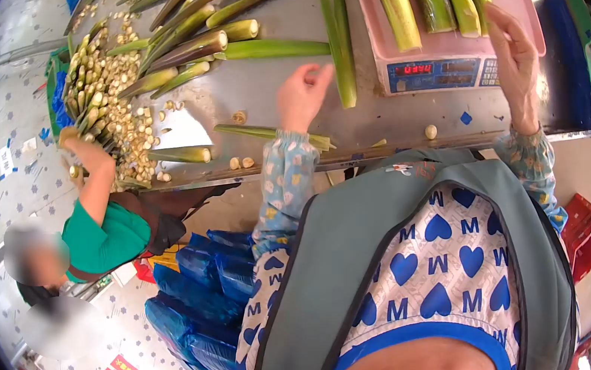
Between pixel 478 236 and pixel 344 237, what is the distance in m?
0.12

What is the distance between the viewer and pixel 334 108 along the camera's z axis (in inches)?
18.63

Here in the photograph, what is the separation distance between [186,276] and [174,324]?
0.45 metres

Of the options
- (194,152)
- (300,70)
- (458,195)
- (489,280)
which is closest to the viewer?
(489,280)

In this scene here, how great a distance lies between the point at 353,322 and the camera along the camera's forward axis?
154mm

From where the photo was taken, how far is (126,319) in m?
1.80

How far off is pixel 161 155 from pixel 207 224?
1.29 m

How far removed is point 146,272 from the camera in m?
2.20

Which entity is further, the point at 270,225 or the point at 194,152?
the point at 194,152

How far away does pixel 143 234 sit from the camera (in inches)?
25.18

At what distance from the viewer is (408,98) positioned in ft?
1.31

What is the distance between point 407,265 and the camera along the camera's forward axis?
165 mm

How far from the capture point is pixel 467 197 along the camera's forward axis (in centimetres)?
17.5

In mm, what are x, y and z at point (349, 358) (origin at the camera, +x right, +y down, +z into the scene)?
(39, 134, 135)

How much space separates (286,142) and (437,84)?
0.30 metres

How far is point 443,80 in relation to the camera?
0.32m

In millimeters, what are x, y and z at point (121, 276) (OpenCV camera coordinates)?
(-1642, 875, 1573)

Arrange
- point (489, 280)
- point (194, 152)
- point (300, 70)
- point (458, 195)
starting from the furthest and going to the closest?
point (194, 152)
point (300, 70)
point (458, 195)
point (489, 280)

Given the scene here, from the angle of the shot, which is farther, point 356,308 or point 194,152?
point 194,152

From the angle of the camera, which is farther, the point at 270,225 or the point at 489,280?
the point at 270,225

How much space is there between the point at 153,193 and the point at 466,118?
3.036ft

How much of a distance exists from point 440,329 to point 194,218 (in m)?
2.02

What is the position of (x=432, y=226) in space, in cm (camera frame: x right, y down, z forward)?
(12.3, 4.0, 17.9)
